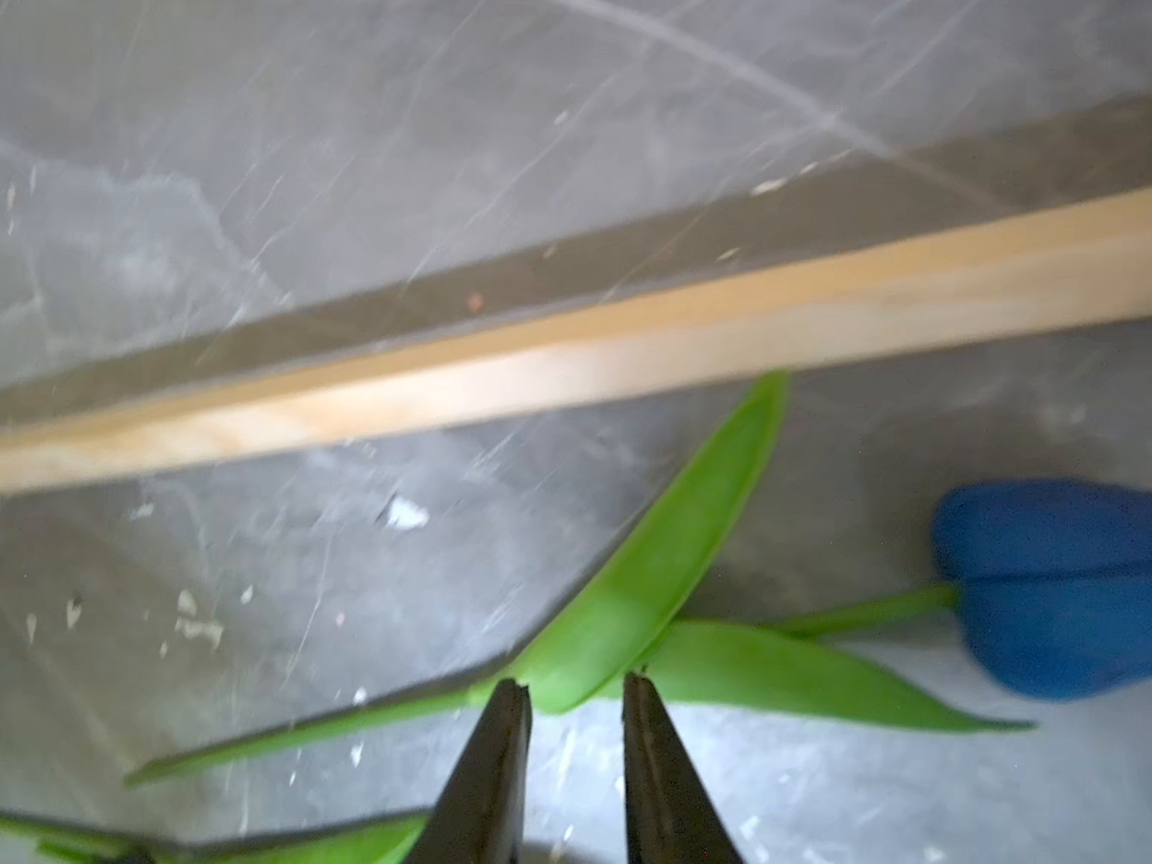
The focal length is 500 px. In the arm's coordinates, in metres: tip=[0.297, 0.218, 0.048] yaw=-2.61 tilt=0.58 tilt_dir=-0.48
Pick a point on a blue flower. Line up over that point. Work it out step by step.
Blue flower: at (1097, 604)
Where the gripper would land: (606, 643)
Offset right in the picture ≈ 0.094 m
Offset up in the picture ≈ 0.019 m
Picture right, in the arm's axes = (cos(yaw), sin(yaw)) = (cos(-2.61), sin(-2.61)) = (-0.862, -0.507)
Picture up, in the arm's axes = (-sin(yaw), cos(yaw)) = (0.507, -0.862)
Move = offset right × picture right + offset up × picture up = 0.094 × (-0.862, -0.507) + 0.019 × (0.507, -0.862) = (-0.071, -0.064) m
New position = tip + move = (0.297, 0.218) + (-0.071, -0.064) = (0.226, 0.154) m
Length of the move = √((-0.071)² + (-0.064)²) = 0.096 m
Lined up before moving (within 0.02 m)? 0.096 ≥ 0.02, so no
